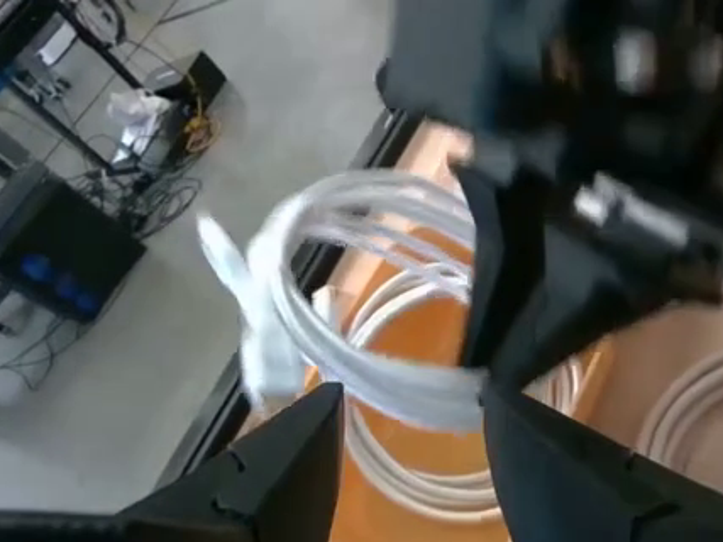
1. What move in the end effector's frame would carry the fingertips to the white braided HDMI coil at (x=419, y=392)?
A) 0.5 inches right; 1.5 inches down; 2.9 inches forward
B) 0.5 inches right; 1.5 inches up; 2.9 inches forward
A) 0.5 inches right; 1.5 inches down; 2.9 inches forward
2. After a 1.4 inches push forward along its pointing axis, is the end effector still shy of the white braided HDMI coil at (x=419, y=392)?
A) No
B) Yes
B) Yes
